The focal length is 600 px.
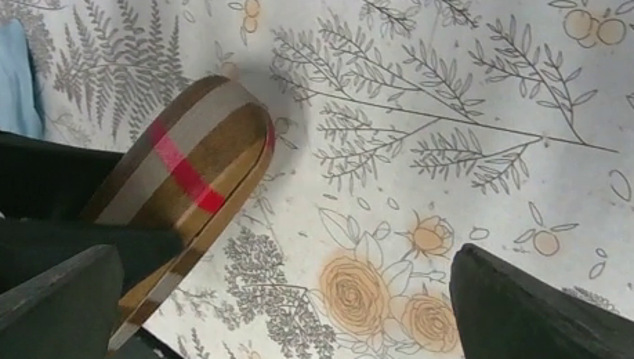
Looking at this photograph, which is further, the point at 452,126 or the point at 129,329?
the point at 129,329

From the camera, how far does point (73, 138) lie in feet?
1.394

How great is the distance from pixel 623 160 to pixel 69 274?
171mm

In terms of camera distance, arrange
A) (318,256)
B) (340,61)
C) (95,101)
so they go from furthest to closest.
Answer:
(95,101) → (318,256) → (340,61)

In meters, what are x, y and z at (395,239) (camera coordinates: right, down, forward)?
(0.034, 0.026, 0.263)

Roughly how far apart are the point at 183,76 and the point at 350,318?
160mm

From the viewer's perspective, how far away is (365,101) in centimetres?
25.7

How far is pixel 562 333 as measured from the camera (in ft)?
0.297

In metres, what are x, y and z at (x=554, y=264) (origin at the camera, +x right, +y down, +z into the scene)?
(0.086, 0.031, 0.220)

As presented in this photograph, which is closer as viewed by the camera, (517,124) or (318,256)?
(517,124)

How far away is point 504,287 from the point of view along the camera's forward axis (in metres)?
0.114

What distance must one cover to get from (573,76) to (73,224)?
19.2 centimetres

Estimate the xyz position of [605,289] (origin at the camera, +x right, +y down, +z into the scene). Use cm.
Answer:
(9.9, 3.8, 21.1)

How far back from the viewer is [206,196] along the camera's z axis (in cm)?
25.2

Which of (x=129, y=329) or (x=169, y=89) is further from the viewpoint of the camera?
(x=169, y=89)

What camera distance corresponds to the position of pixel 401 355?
27.4 cm

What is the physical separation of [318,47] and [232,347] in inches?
7.46

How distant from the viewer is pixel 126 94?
0.370 meters

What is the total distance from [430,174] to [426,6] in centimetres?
6.6

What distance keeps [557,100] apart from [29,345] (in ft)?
0.587

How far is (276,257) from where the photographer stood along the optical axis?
1.030 ft

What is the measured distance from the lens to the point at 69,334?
0.374ft

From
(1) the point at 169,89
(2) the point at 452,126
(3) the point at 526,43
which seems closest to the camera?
(3) the point at 526,43
